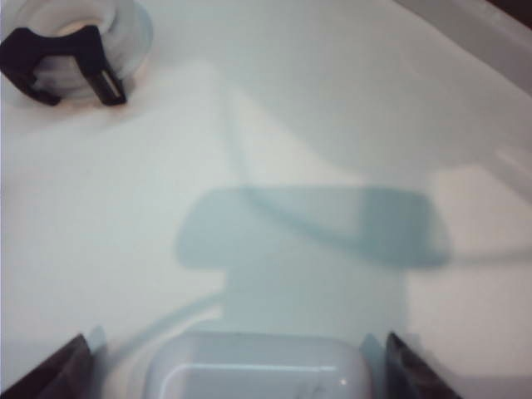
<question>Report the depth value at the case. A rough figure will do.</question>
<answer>9 centimeters</answer>
